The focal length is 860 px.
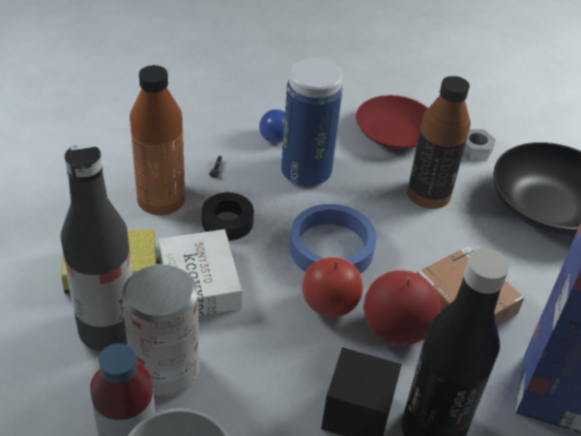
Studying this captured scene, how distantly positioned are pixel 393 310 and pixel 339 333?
0.252 ft

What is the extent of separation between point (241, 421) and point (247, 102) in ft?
1.577

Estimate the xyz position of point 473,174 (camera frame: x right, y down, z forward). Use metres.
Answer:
(0.224, -0.053, 1.062)

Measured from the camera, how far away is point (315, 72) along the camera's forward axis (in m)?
0.942

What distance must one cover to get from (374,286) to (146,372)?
0.250m

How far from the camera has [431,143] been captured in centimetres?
95.0

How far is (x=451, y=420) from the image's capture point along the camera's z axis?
0.741 metres

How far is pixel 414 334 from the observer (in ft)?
2.728

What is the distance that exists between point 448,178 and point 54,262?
44.9 centimetres

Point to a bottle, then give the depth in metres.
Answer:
(95, 251), 0.743 metres

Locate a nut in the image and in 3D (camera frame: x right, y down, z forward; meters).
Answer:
[479, 145], at (0.233, -0.090, 1.070)

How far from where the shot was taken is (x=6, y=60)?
1.172 m

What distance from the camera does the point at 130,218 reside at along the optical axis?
0.974m

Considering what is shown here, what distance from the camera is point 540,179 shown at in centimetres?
105.6

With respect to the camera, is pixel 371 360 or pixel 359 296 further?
pixel 359 296

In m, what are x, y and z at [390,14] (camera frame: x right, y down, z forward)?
(0.152, -0.311, 1.311)

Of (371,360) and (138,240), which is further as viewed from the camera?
(138,240)

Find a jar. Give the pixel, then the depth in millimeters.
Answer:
[311,121], 951 millimeters

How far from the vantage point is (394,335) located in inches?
32.85
